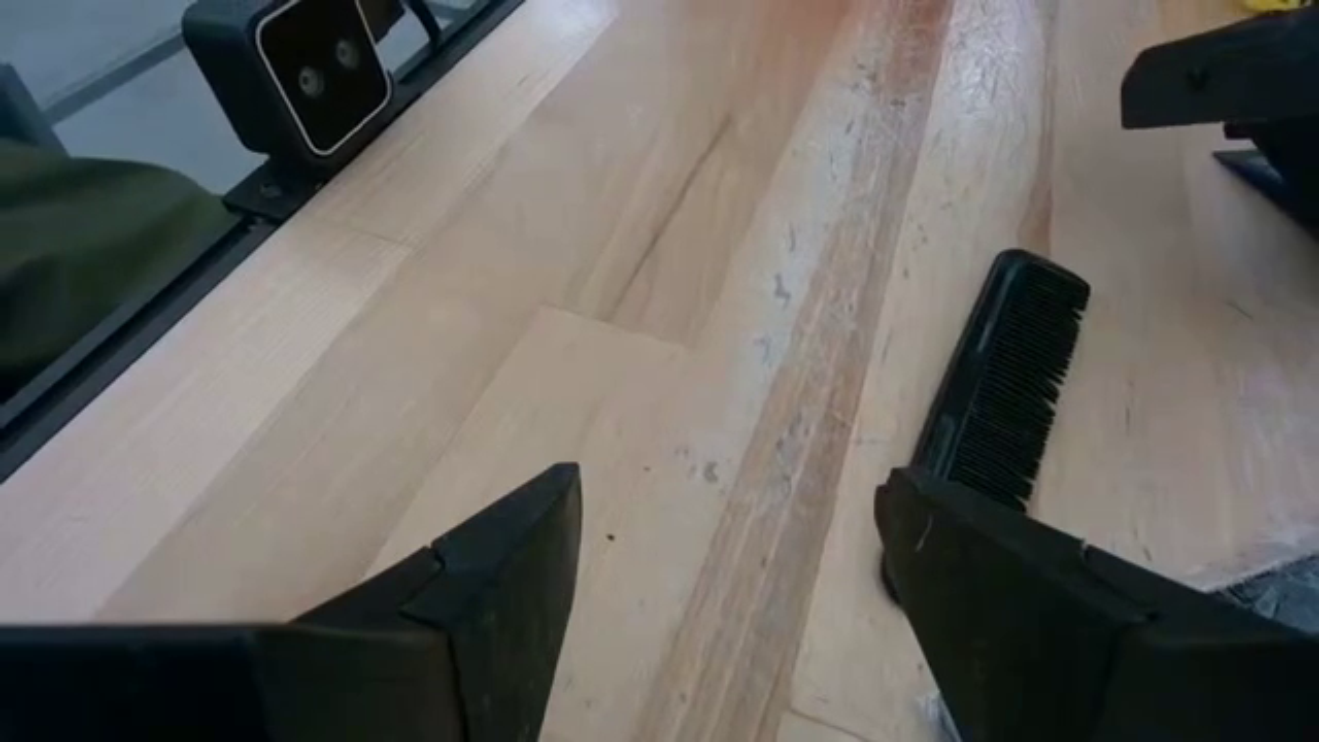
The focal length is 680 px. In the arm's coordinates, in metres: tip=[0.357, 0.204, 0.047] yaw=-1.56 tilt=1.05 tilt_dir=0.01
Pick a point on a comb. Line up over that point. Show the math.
Comb: at (1012, 382)
Spot straight below the gripper: (707, 607)
Error right in the picture ≈ 0.086 m
Error up in the picture ≈ 0.060 m
Picture right, in the arm's axes = (cos(yaw), sin(yaw)) = (cos(-1.56), sin(-1.56)) = (0.011, -1.000)
Picture up, in the arm's axes = (-sin(yaw), cos(yaw)) = (1.000, 0.011)
Move = error right · picture right + error up · picture up = 0.086 · (0.011, -1.000) + 0.060 · (1.000, 0.011) = (0.061, -0.085) m
New position = tip + move = (0.357, 0.204) + (0.061, -0.085) = (0.418, 0.119) m
Length of the move = √(0.061² + (-0.085)²) = 0.105 m
Lined up before moving (within 0.02 m)? 0.105 ≥ 0.02, so no
